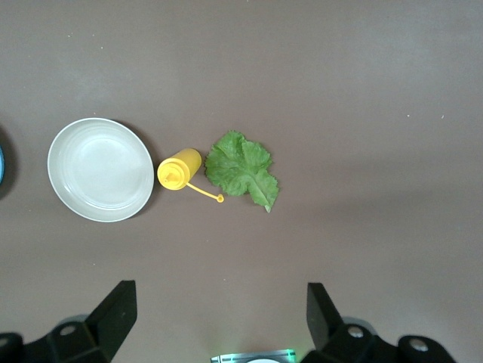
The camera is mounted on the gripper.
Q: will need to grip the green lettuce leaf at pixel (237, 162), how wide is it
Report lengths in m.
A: 0.143 m
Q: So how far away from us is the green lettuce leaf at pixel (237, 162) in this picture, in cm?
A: 54.6 cm
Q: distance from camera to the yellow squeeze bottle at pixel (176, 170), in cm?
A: 41.1 cm
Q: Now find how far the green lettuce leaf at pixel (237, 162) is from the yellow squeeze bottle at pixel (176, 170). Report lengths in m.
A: 0.160 m
